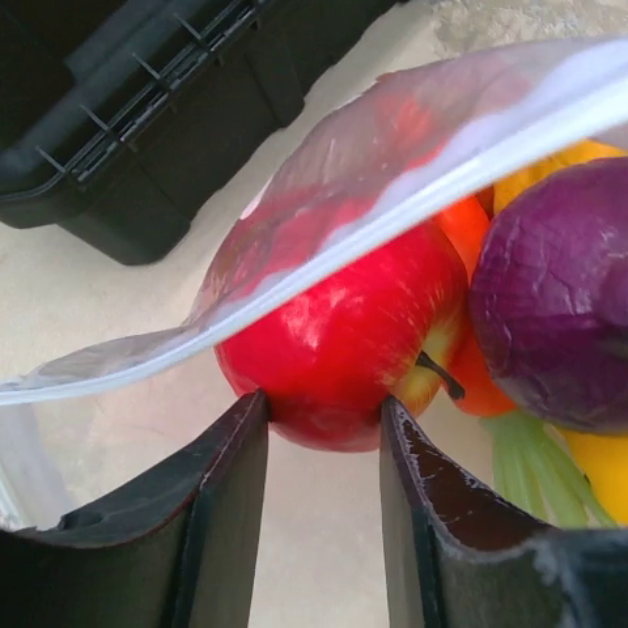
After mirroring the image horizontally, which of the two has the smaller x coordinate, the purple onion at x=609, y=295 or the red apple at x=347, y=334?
The purple onion
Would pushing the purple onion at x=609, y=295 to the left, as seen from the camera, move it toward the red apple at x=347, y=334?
Yes
